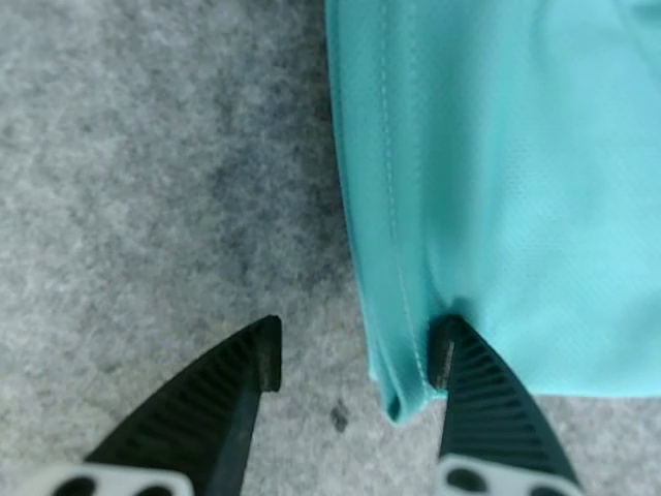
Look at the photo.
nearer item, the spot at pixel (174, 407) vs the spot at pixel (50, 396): the spot at pixel (174, 407)
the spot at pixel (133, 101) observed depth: 0.107 meters
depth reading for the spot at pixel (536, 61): 0.105 meters
